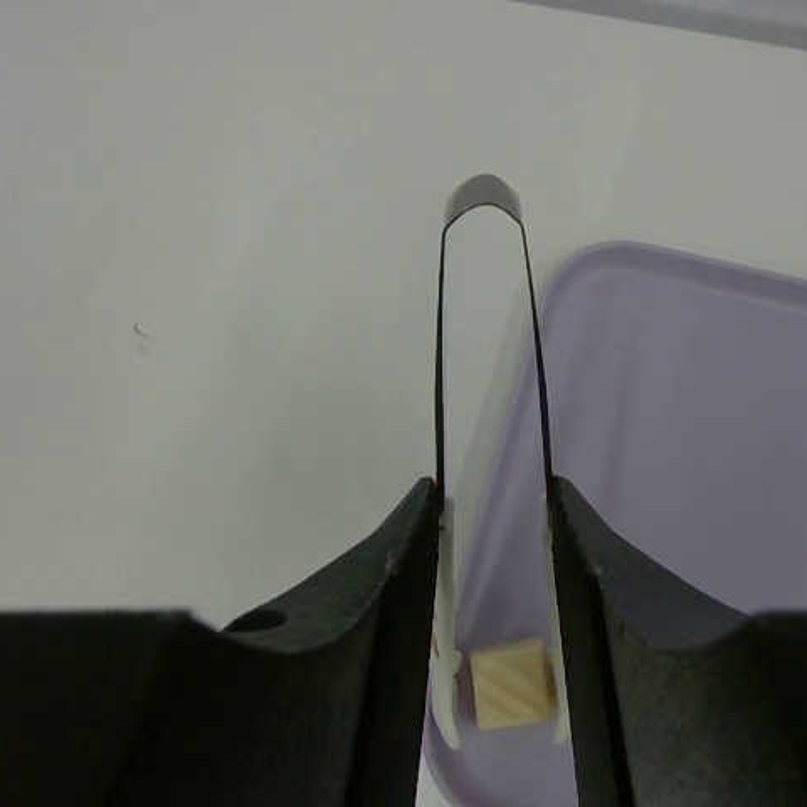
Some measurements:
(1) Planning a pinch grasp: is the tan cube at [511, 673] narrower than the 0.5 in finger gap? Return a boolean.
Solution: false
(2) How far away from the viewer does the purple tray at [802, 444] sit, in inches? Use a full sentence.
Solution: The distance between the lens and the purple tray at [802, 444] is 9.9 in.
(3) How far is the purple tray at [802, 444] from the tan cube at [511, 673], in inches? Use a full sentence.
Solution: The direct distance between the purple tray at [802, 444] and the tan cube at [511, 673] works out to 5.5 in.
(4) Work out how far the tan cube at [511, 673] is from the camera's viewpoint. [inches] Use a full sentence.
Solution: The tan cube at [511, 673] lies at roughly 8.4 in from the camera.
